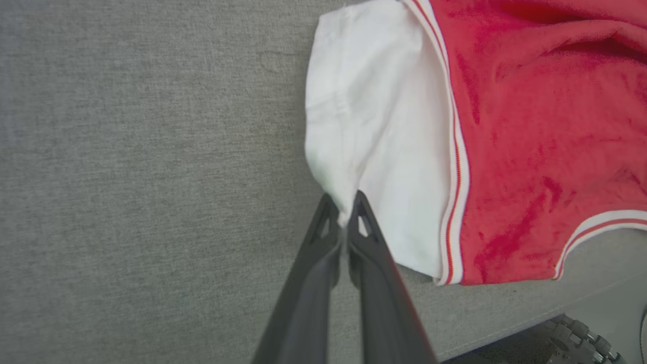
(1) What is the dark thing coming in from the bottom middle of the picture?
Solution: A gripper's two jaws
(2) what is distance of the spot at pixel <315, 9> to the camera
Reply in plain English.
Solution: About 15.9 centimetres from the camera.
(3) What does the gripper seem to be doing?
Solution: Handling or folding a garment
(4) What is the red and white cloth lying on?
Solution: A grey surface
